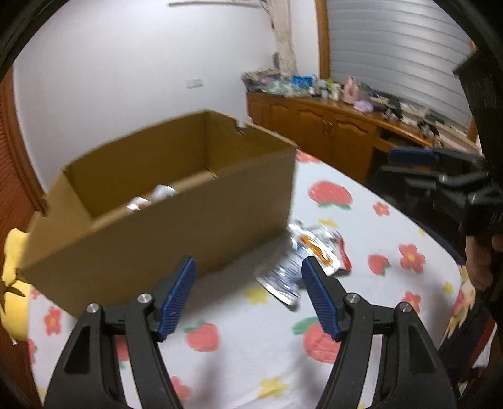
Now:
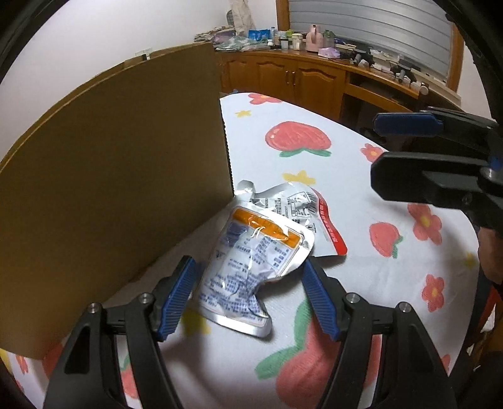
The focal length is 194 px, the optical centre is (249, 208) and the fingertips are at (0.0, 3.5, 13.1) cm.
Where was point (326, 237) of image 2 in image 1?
[340, 258]
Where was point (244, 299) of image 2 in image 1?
[289, 283]
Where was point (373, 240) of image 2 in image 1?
[370, 264]
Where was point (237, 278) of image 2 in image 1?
[291, 270]
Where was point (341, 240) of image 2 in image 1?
[349, 262]
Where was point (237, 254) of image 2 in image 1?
[295, 257]
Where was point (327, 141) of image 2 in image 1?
[349, 198]
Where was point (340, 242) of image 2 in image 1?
[348, 263]
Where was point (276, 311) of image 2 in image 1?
[303, 295]
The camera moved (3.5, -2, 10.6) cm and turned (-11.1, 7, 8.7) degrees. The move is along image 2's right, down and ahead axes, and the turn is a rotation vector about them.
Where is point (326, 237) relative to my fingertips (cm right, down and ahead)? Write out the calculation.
Same point in image 1: (340, 258)
Lens distortion: too large to triangulate
Depth ≈ 13.3 cm
Right of the camera ≈ 5.6 cm
Down from the camera ≈ 2.1 cm
From the fingertips = (right, down, depth) - fingertips = (5.6, 2.1, 13.3) - (0.0, 3.5, 13.1) = (5.6, -1.4, 0.2) cm
Between the fingers? no
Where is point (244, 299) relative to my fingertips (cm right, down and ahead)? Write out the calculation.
Same point in image 1: (289, 283)
Lens distortion: small
Corrected for the turn = (289, 283) rotated by (11.1, -7, -8.7) degrees = (271, 237)
Shift in y = 237 - 299 = -62 px
Pixels from centre = 237 - 208 = 29 px
Depth = (focal length × move down - pixels from centre × move ahead) / shift = (194 × (-2) - 29 × 10.6) / (-62) = (-388 - 307.4) / (-62) = -695.4 / (-62) = 11.2 cm
Right of the camera ≈ -0.4 cm
Down from the camera ≈ 5.7 cm
From the fingertips = (right, down, depth) - fingertips = (-0.4, 5.7, 11.2) - (0.0, 3.5, 13.1) = (-0.4, 2.2, -1.9) cm
Between the fingers? maybe
